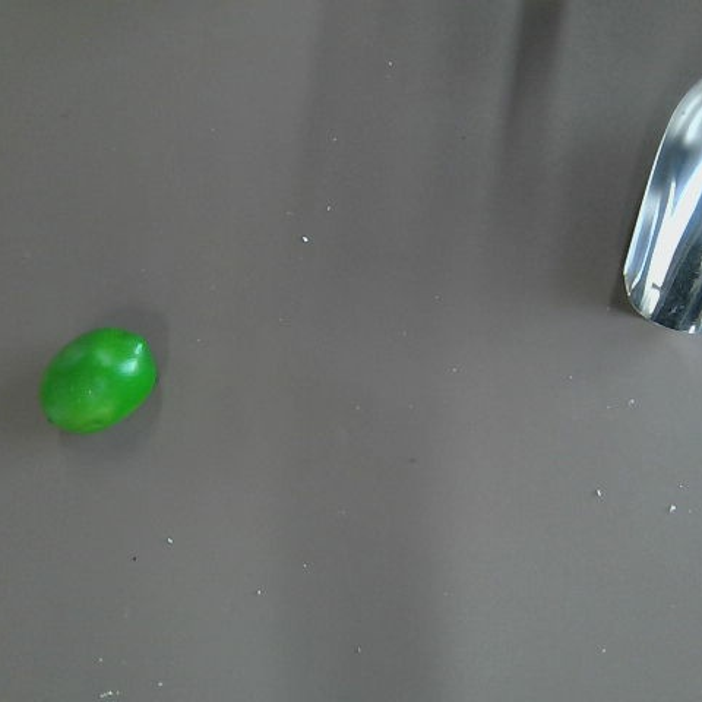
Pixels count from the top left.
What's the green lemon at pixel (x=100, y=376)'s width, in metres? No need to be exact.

0.07

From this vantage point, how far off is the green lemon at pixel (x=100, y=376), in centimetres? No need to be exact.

37

